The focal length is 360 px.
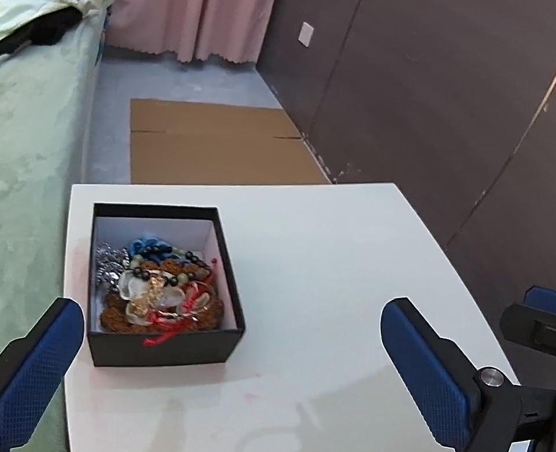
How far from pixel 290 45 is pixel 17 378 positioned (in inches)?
64.10

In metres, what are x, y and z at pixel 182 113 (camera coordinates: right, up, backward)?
(-0.369, 0.437, -1.306)

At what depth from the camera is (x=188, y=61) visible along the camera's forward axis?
5.035 feet

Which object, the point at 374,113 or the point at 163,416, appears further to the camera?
the point at 374,113

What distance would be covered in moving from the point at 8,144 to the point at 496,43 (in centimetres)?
94.1

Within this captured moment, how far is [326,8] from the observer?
118.0 cm

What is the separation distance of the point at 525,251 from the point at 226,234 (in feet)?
2.102

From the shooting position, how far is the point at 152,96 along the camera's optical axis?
133.9 centimetres

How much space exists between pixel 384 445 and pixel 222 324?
0.174 metres

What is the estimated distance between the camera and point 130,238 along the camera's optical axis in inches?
11.35

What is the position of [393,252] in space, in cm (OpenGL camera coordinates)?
(14.1, -3.3, -41.8)

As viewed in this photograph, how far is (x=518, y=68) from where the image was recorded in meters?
0.586

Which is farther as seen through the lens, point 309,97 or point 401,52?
point 309,97

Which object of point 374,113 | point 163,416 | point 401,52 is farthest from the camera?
point 374,113

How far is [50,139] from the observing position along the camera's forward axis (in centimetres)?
37.5

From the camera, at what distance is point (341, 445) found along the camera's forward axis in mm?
242

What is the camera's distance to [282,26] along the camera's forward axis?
1.495m

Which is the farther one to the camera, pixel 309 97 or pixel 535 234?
pixel 309 97

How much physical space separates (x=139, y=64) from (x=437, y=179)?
4.706 feet

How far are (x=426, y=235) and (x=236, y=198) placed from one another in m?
0.262

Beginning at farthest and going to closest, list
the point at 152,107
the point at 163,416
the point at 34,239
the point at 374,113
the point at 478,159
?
the point at 152,107, the point at 374,113, the point at 478,159, the point at 34,239, the point at 163,416

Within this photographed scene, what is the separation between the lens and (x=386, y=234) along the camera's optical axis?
43.6 centimetres

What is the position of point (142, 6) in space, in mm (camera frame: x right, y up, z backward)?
(-582, 978, -1285)
